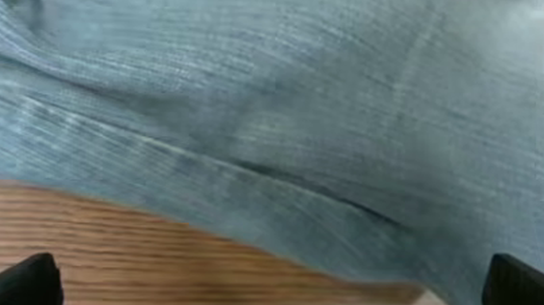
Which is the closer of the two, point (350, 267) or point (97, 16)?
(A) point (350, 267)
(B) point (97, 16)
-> (B)
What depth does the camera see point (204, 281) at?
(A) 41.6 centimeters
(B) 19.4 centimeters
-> (B)
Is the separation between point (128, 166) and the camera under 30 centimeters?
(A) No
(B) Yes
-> (B)
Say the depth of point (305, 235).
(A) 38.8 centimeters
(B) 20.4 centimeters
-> (B)
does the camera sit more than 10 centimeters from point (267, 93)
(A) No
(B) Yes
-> (B)
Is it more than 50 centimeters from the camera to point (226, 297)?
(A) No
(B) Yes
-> (A)
